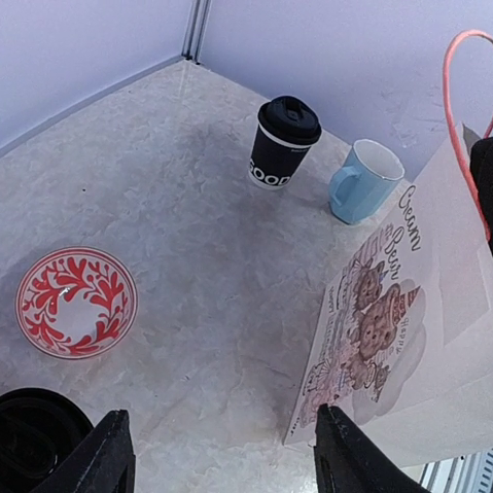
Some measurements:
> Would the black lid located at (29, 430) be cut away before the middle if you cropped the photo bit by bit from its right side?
no
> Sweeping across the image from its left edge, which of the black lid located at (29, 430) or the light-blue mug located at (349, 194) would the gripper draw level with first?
the black lid
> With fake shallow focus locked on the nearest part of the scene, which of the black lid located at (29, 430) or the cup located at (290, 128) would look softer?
the cup
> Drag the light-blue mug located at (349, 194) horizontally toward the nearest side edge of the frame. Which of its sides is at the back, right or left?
left
